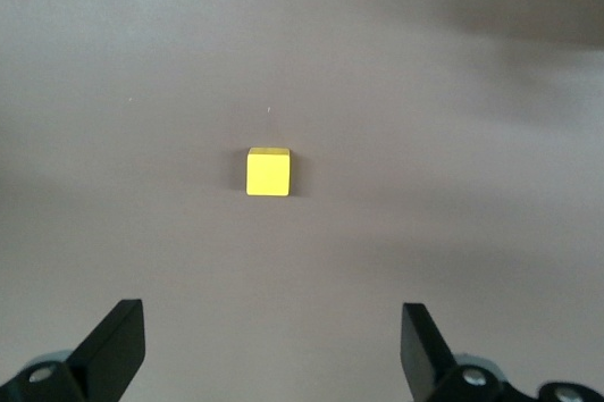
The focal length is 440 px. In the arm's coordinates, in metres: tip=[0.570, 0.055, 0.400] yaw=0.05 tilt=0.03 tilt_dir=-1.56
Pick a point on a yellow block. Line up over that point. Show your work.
Yellow block: at (269, 164)
Spot straight below the gripper: (294, 154)
Gap right in the picture ~ -0.028 m
Gap up in the picture ~ -0.004 m
Picture right, in the arm's axes = (cos(yaw), sin(yaw)) = (cos(0.05), sin(0.05)) = (0.999, 0.050)
Picture up, in the arm's axes = (-sin(yaw), cos(yaw)) = (-0.050, 0.999)
Move = gap right * picture right + gap up * picture up = -0.028 * (0.999, 0.050) + (-0.004) * (-0.050, 0.999) = (-0.028, -0.005) m
Goal = tip + move = (0.570, 0.055) + (-0.028, -0.005) = (0.542, 0.050) m
Distance to move = sqrt((-0.028)**2 + (-0.005)**2) = 0.028 m
Lined up already (within 0.02 m)? 0.028 >= 0.02, so no
